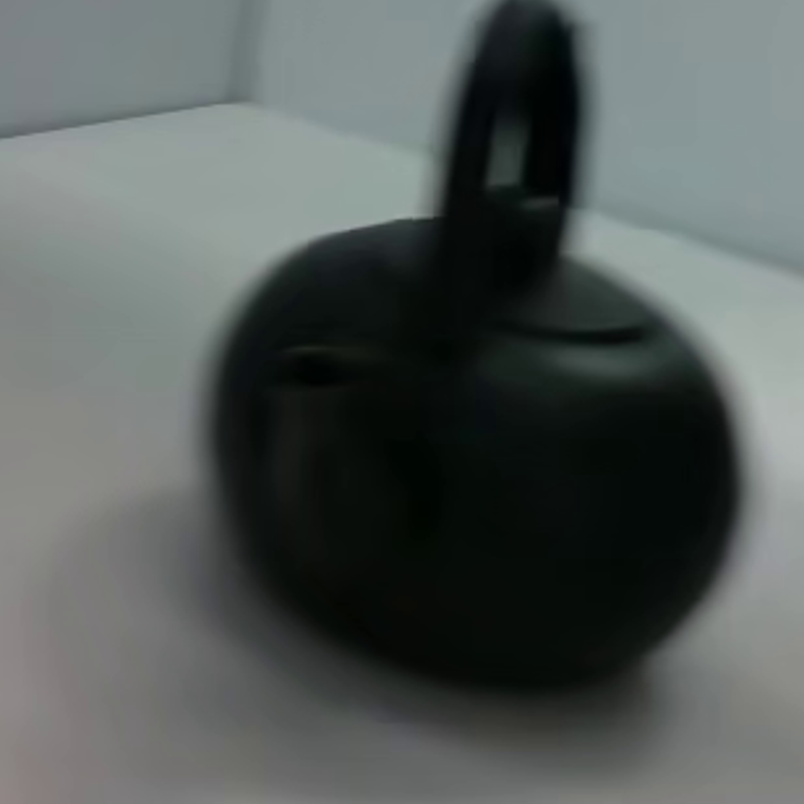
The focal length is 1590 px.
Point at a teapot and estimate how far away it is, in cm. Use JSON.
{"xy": [476, 447], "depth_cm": 33.2}
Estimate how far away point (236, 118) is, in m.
0.864
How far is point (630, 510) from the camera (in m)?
0.337
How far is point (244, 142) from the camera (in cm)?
81.6
